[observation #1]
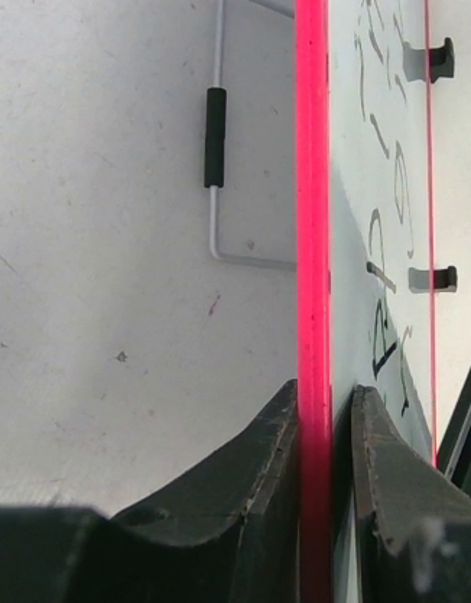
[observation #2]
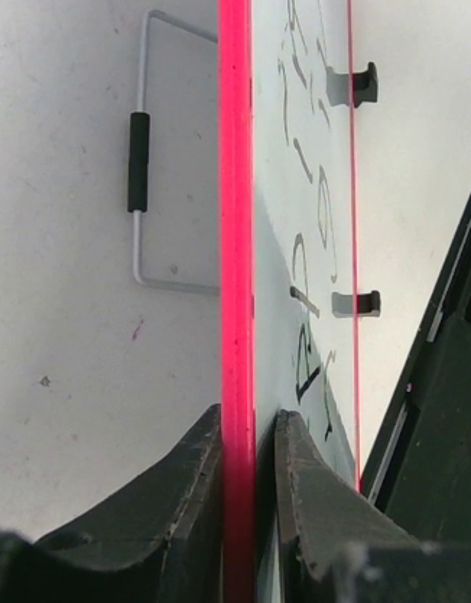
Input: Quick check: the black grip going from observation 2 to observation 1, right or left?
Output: right
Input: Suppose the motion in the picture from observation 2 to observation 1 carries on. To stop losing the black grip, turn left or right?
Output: right
